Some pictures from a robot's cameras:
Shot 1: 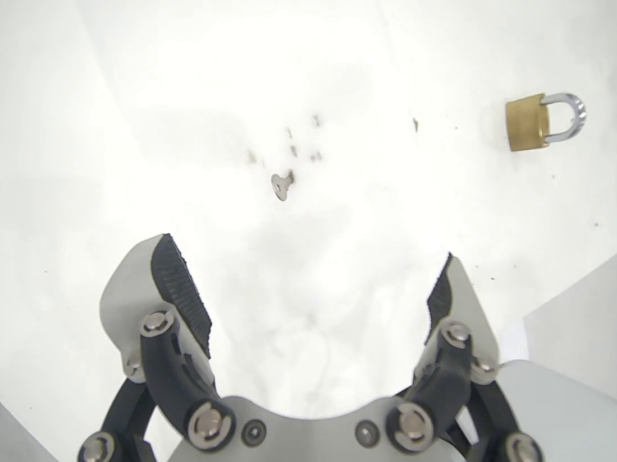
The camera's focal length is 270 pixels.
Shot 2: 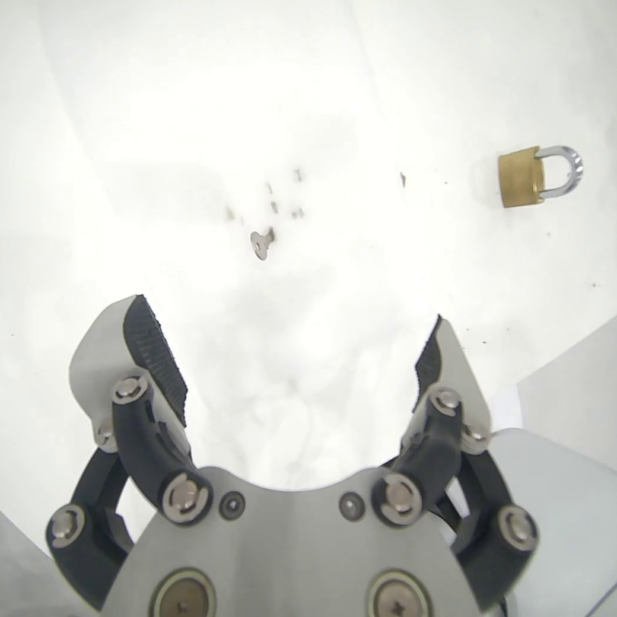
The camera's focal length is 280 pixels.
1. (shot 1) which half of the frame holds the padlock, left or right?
Right.
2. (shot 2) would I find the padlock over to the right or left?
Right.
